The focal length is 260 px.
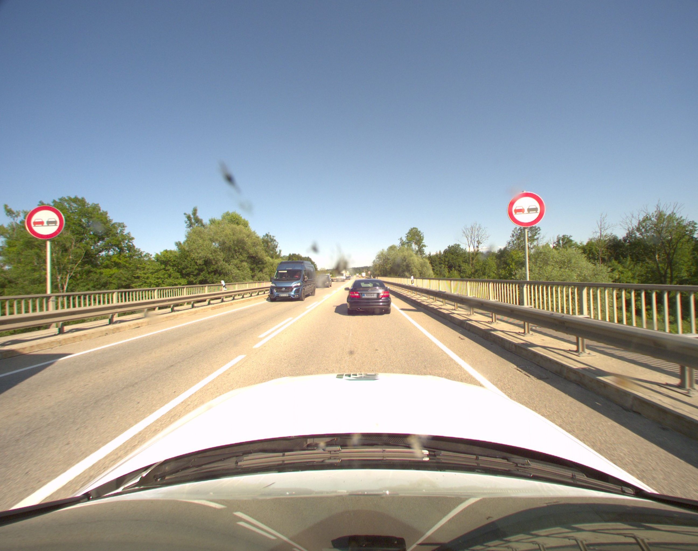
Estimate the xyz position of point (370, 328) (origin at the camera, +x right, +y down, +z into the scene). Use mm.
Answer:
(490, 1554, 7579)

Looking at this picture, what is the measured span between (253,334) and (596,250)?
3500 inches

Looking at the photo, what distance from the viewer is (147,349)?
5.70 m

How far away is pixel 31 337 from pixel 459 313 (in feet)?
37.9

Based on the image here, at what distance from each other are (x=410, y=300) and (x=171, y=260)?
37770 millimetres

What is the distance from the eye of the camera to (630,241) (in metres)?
65.7

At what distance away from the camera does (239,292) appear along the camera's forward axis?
16.1 m

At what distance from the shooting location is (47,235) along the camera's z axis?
24.8ft

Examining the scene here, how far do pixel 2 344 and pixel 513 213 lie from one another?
12745 mm

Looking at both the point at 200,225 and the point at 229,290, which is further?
the point at 200,225

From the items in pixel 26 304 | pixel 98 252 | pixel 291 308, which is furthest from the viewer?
pixel 98 252

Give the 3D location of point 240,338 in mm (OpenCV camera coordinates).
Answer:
(-2853, 1595, 6572)

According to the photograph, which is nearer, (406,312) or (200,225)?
(406,312)

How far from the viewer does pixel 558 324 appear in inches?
165

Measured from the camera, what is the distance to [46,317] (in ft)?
20.2

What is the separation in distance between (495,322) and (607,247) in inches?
3500

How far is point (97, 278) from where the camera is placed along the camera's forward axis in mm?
45473

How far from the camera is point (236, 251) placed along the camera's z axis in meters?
43.1

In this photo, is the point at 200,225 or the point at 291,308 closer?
the point at 291,308

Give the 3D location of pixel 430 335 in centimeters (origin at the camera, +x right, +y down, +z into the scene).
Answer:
(187, 149, 635)

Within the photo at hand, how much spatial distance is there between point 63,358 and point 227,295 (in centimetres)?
963

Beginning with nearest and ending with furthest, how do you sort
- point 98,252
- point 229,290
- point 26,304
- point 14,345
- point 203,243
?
point 14,345, point 26,304, point 229,290, point 203,243, point 98,252

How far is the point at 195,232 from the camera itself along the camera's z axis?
132ft
